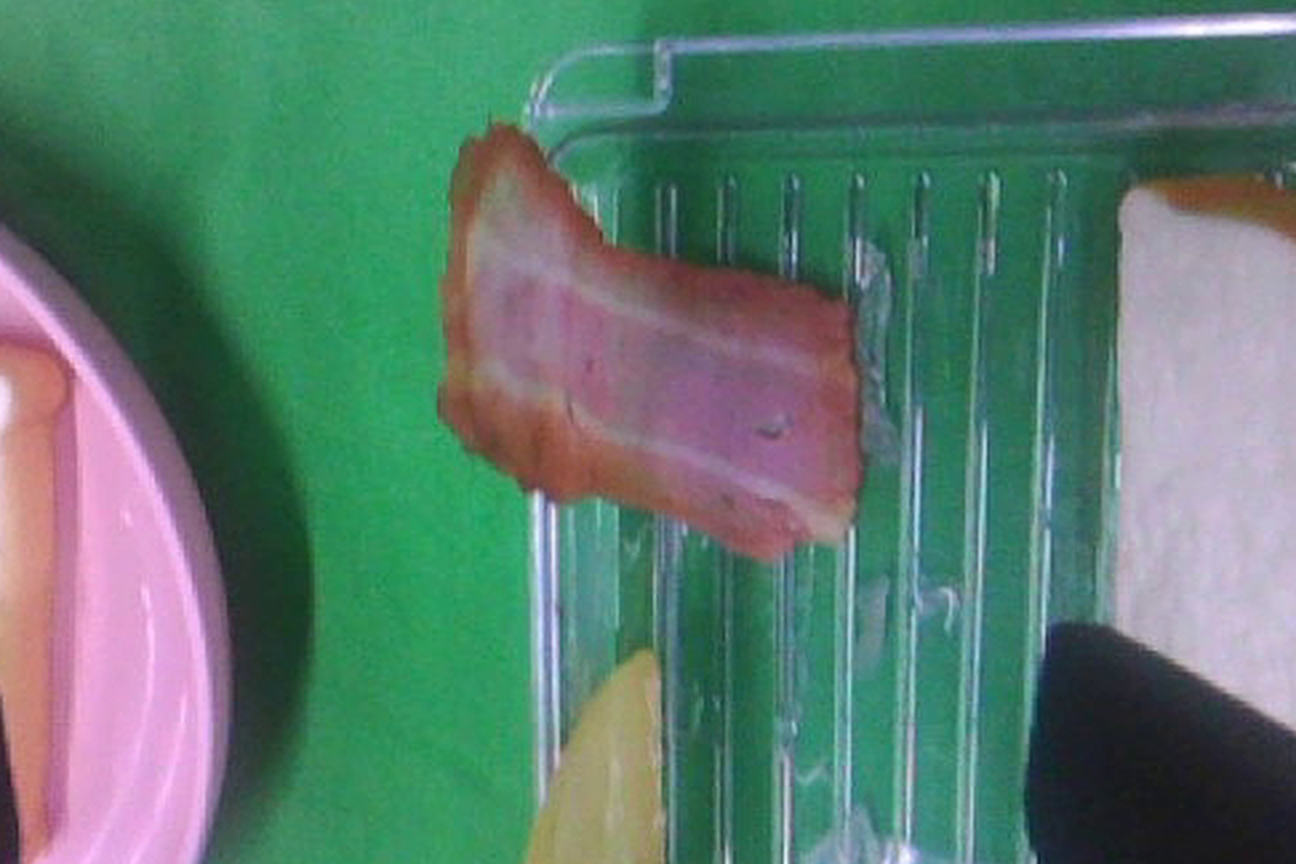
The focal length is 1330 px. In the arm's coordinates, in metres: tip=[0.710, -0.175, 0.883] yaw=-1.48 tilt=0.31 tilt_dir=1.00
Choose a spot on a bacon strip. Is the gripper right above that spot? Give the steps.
Bacon strip: pixel (612, 372)
Spot straight below the gripper: (650, 455)
Gap right in the picture ≈ -0.007 m
Gap up in the picture ≈ 0.017 m
Picture right, in the arm's axes = (cos(yaw), sin(yaw)) = (cos(-1.48), sin(-1.48)) = (0.091, -0.996)
Picture up, in the arm's axes = (-sin(yaw), cos(yaw)) = (0.996, 0.091)
Move = gap right * picture right + gap up * picture up = -0.007 * (0.091, -0.996) + 0.017 * (0.996, 0.091) = (0.016, 0.009) m
Target = tip + move = (0.710, -0.175) + (0.016, 0.009) = (0.726, -0.166) m
Length of the move = sqrt(0.016^2 + 0.009^2) = 0.018 m
Lined up (within 0.02 m)? 0.018 < 0.02, so yes
